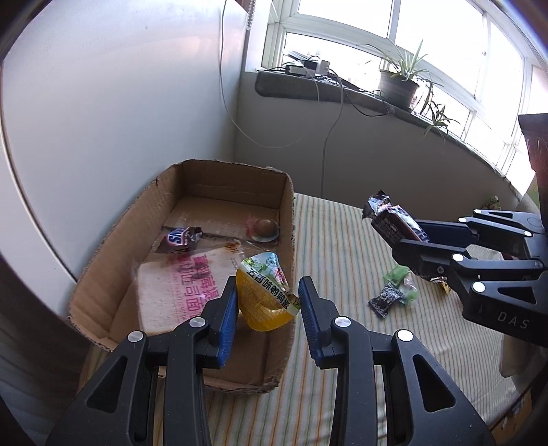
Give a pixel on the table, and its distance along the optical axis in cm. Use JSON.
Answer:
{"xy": [343, 233], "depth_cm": 29.9}

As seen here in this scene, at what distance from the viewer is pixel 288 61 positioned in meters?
0.814

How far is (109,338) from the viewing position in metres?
0.135

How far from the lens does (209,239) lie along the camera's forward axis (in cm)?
25.0

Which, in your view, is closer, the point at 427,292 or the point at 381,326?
the point at 381,326

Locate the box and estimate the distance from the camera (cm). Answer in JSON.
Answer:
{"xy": [289, 220], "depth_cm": 22.0}

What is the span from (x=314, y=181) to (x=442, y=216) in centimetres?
61.0

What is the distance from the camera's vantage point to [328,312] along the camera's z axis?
8.5 centimetres

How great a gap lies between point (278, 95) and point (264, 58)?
29.45 inches

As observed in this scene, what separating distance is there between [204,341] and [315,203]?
0.304 metres

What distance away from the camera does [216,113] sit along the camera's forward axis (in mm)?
418

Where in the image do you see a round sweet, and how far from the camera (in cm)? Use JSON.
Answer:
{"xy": [264, 228], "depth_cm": 26.1}

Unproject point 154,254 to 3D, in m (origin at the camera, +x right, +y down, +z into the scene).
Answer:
(-0.136, 0.031, 0.220)

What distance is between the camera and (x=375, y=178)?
0.646 meters

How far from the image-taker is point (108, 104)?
0.125 metres

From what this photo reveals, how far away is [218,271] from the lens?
0.582 feet

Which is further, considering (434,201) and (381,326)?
(434,201)

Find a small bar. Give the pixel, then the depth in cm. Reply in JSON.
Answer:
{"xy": [180, 237], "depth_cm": 19.0}

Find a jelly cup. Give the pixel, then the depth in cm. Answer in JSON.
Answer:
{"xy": [265, 295], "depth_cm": 10.3}

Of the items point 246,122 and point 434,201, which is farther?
point 434,201

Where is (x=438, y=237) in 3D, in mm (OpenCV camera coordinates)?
(126, 7, 121)

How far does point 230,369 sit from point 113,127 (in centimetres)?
24.6
